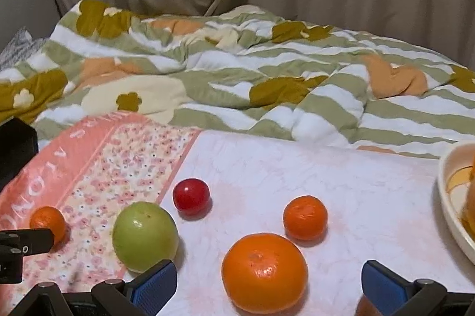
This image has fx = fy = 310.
[request] If a curtain were drawn across the photo starting from the left edge, would the bowl at (460, 156) be hidden before the centre is?
[reply] no
[request] Would it be a mistake to describe the green apple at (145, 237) as being to the left of the big orange at (263, 269) in this photo?
[reply] no
[request] Which of the green apple or the big orange at (263, 269) does not have the other one to its left, from the camera's view?
[reply] the green apple
